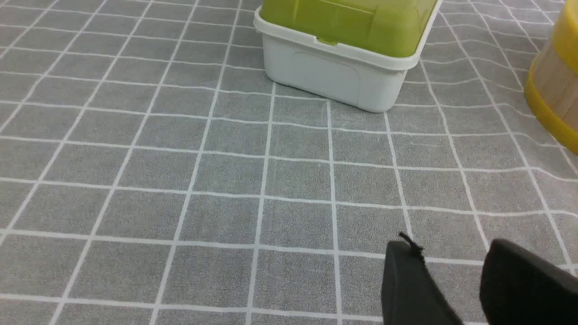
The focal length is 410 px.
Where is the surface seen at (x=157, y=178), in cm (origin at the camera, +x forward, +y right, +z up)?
(31.6, -10.3, -0.8)

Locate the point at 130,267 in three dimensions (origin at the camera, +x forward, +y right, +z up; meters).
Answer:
(0.257, -0.100, -0.063)

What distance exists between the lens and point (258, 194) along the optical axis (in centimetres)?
31.1

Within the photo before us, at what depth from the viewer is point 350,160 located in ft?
1.133

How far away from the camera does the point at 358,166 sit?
0.341m

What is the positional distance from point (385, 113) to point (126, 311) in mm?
280

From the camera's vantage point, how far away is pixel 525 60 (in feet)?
1.635

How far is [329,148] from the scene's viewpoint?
0.355 meters

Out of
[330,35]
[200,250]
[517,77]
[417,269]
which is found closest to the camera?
[417,269]

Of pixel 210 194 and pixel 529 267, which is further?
pixel 210 194

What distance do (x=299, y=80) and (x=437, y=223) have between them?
7.42 inches

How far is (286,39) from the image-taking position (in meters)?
0.358

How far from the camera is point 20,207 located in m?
0.284

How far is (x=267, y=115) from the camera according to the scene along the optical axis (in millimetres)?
384

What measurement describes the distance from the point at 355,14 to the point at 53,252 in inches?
10.79

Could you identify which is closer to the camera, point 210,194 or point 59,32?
point 210,194

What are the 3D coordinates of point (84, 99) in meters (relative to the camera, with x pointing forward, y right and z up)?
(0.383, -0.193, 0.063)

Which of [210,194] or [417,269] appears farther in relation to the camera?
[210,194]

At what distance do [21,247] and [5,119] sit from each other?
151 mm

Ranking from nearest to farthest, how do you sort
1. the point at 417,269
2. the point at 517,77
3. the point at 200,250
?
1. the point at 417,269
2. the point at 200,250
3. the point at 517,77

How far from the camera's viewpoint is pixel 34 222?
0.905 feet

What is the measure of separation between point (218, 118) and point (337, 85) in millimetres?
115

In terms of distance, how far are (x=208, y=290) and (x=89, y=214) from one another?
10.5 centimetres
